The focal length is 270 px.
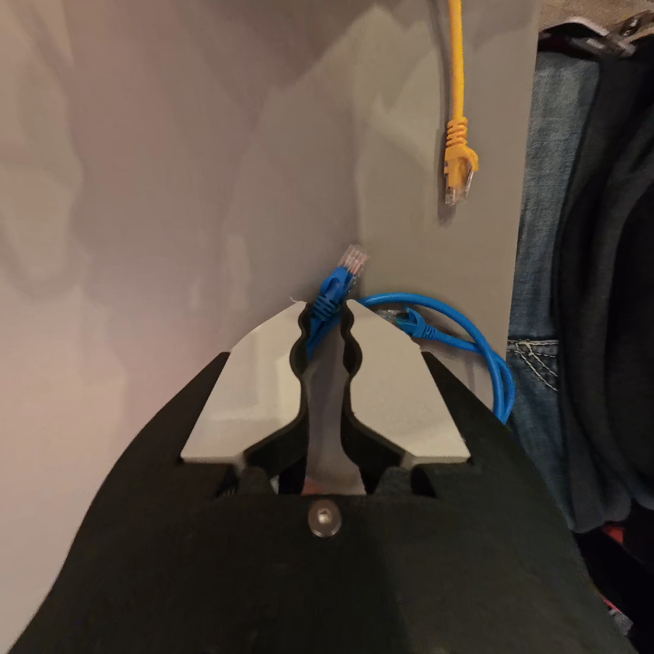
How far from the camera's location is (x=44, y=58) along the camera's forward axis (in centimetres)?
9.5

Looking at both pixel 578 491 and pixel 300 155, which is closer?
pixel 300 155

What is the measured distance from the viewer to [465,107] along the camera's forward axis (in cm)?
14.8

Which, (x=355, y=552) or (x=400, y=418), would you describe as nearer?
(x=355, y=552)

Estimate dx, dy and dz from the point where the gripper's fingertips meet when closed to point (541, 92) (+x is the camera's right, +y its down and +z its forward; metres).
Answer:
(0.155, -0.160, 0.057)

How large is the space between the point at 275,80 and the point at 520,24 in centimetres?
14.1

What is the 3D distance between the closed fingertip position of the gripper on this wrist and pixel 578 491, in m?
0.286

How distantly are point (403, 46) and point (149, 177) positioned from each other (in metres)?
0.133

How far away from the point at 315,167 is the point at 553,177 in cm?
18.8

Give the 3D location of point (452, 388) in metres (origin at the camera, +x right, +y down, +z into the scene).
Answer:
(0.036, 0.018, 0.080)

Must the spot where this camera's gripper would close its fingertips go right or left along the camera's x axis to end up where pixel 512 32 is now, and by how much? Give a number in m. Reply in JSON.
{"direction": "right", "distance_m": 0.099}

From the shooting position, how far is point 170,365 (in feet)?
0.430

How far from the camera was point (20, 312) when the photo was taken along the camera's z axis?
10.9cm

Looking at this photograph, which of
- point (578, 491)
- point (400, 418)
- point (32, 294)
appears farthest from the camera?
point (578, 491)

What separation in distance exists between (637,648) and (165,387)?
458 millimetres

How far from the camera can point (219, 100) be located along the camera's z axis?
114mm

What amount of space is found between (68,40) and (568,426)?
363 mm

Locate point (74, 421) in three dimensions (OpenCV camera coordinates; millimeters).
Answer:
(-114, 42, 123)

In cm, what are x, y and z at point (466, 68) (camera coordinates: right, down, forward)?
(7.3, -13.5, 14.4)

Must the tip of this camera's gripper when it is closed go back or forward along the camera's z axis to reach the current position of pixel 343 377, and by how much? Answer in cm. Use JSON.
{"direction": "forward", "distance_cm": 2.0}

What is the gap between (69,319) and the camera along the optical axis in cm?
11.4

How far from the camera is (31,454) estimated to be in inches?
4.75

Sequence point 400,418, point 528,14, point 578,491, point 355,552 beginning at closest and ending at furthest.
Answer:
point 355,552, point 400,418, point 528,14, point 578,491

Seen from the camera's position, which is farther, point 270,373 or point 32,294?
point 32,294

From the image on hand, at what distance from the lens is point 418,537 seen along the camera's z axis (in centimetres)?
4.6

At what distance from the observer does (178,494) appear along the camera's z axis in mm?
56

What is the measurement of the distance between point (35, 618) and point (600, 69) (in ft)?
1.195
